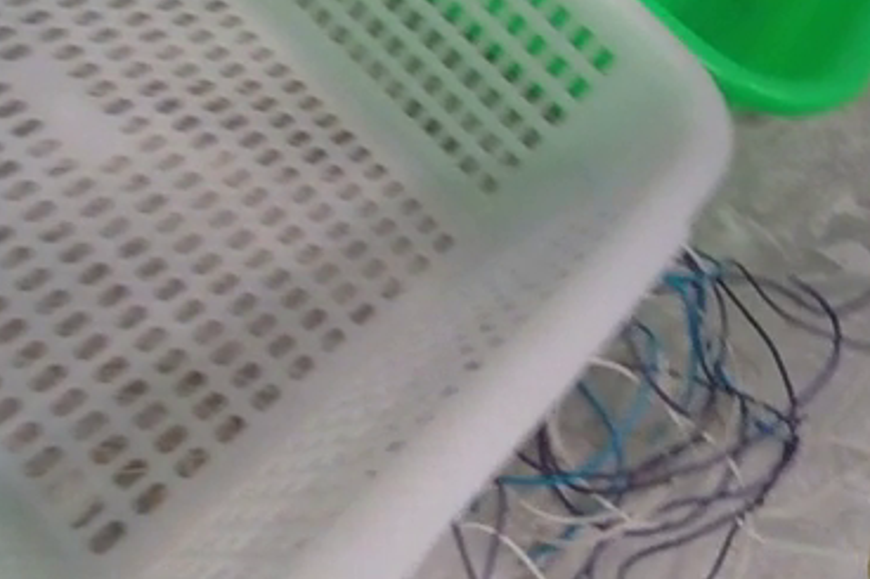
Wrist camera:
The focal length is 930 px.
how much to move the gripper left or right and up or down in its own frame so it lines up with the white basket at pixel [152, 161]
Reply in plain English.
To line the gripper up with the white basket at pixel [152, 161] in its own frame, it should move 9.0 centimeters to the left and 6.0 centimeters down.

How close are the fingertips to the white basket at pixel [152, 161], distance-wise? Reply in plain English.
The white basket at pixel [152, 161] is located 25.3 centimeters from the end effector's fingertips.

